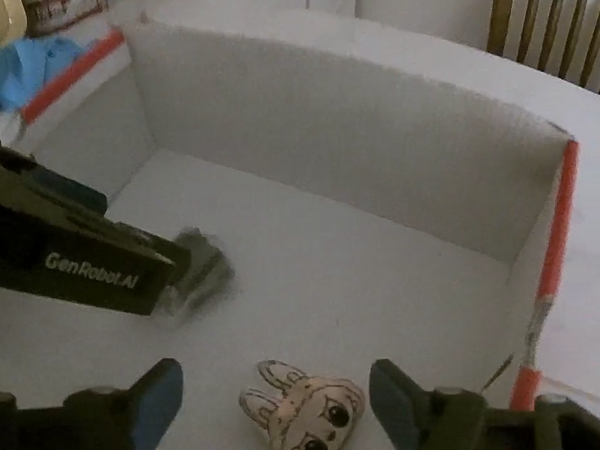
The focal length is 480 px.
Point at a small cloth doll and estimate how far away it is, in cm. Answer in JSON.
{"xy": [308, 424], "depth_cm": 20.2}
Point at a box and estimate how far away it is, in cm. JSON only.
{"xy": [390, 212], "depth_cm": 29.0}
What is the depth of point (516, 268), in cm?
24.9
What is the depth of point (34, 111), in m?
0.23
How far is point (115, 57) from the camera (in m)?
0.27
